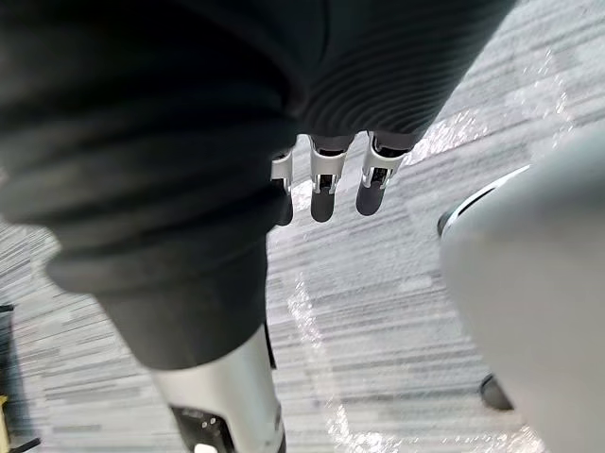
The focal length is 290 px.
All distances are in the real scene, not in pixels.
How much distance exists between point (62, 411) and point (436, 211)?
49.16 inches

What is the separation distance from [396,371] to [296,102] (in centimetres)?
56.0

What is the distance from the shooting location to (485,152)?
0.460 meters

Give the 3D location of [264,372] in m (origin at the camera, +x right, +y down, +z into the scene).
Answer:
(-0.008, 0.036, 0.076)

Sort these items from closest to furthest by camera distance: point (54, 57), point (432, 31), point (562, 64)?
point (54, 57) → point (432, 31) → point (562, 64)

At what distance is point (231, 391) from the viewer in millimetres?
67

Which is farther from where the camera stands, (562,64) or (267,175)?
(562,64)

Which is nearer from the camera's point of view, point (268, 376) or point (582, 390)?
point (268, 376)

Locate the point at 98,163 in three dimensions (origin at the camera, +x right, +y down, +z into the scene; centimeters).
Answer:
(-3.0, -1.1, 4.4)

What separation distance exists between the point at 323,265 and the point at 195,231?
524 millimetres

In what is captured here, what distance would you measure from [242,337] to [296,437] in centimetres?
66.8

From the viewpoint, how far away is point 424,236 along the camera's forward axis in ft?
1.624

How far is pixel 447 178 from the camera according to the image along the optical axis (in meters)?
0.480

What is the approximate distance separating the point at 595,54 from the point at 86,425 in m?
1.454

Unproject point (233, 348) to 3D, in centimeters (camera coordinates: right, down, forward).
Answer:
(-1.4, 2.5, 6.5)

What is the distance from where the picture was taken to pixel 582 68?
41.1cm

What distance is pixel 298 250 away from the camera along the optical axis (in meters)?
0.587

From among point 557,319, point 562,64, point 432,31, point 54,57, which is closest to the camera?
point 54,57

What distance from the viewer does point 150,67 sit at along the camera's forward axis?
41 millimetres

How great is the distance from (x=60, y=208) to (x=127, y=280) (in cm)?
1.6

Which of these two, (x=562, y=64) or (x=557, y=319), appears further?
(x=562, y=64)

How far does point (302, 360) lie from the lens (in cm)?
59.1

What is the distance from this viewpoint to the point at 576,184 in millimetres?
114
